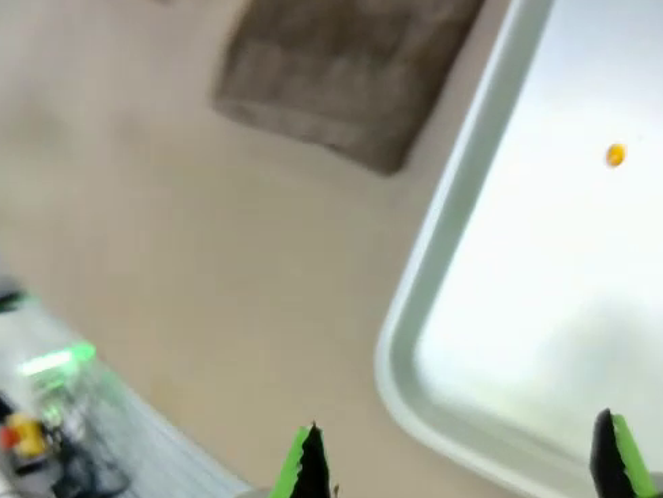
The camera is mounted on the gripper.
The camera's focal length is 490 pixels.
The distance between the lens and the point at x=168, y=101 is 37.8 cm.
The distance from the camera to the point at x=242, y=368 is 35.1 cm.
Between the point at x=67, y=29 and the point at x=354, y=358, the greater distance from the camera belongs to the point at x=67, y=29.
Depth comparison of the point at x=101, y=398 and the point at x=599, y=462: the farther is the point at x=101, y=398.
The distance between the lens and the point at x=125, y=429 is 64.2 cm.
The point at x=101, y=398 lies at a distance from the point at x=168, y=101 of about 48.8 cm.
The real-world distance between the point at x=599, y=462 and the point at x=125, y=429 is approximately 68.1 cm.
